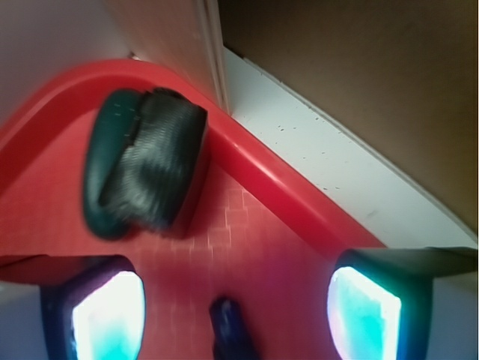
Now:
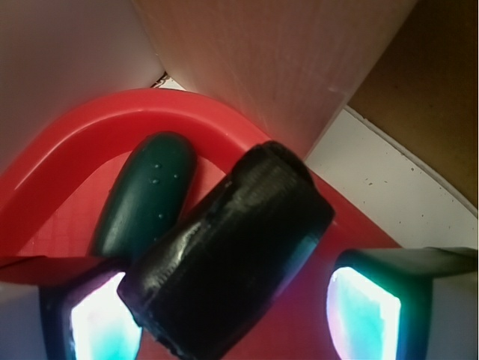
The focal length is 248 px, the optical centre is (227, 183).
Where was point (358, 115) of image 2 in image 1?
[275, 80]
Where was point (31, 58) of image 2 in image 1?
[33, 36]
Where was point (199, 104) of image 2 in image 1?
[147, 68]
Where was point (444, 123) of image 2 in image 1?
[323, 74]
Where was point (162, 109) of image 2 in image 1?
[121, 72]
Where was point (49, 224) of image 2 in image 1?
[40, 159]
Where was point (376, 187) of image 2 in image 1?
[286, 131]
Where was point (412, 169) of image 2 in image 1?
[316, 118]
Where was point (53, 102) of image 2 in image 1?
[47, 68]
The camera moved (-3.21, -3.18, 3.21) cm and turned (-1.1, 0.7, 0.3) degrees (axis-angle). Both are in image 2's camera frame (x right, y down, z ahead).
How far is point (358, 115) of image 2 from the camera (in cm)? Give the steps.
Match in image 1: (275, 80)
Lens distortion: small
With the camera's turn undone = (275, 80) rotated by (1.1, -0.7, -0.3) degrees = (272, 74)
Parallax in x = 272 - 358 = -86 px
Pixels from centre = 272 - 227 = 45 px
Depth = (focal length · move right - pixels from centre · move ahead) / parallax = (248 · (-3.21) - 45 · 3.21) / (-86) = (-796.08 - 144.45) / (-86) = -940.53 / (-86) = 10.9 cm
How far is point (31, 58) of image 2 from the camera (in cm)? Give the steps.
Match in image 1: (33, 36)
Lens distortion: too large to triangulate
Depth by eye ≈ 7.0 cm
